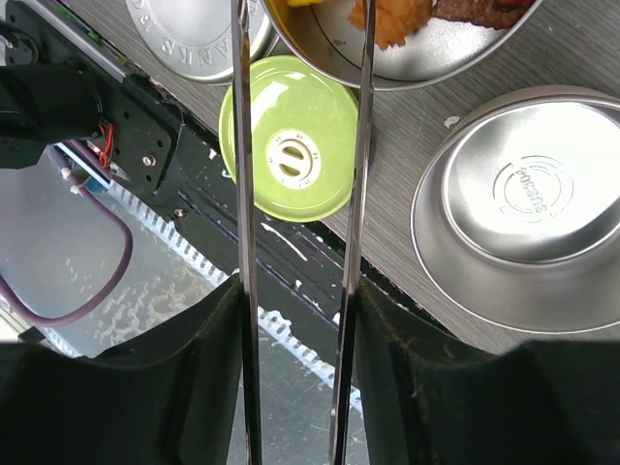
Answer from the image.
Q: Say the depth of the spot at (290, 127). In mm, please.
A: I'd say 262 mm.
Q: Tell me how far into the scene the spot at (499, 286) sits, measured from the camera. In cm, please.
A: Maybe 21.9 cm.
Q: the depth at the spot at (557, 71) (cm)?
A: 19.5 cm.
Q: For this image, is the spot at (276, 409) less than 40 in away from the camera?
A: yes
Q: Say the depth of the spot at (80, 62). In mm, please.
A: The depth is 324 mm.
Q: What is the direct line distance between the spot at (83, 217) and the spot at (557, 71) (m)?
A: Around 0.453 m.
